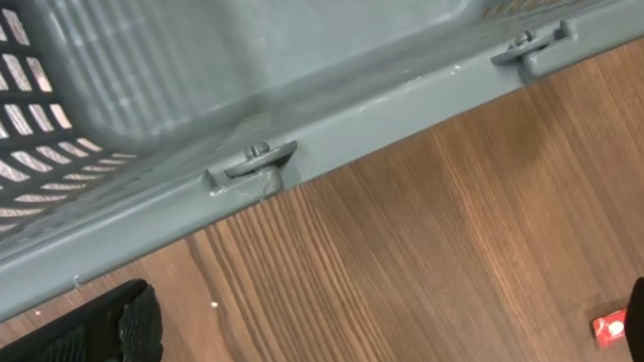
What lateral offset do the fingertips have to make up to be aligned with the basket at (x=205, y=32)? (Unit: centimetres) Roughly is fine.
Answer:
15 centimetres left
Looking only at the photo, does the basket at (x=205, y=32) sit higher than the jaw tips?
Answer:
yes
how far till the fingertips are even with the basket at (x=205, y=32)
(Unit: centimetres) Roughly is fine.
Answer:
31 centimetres
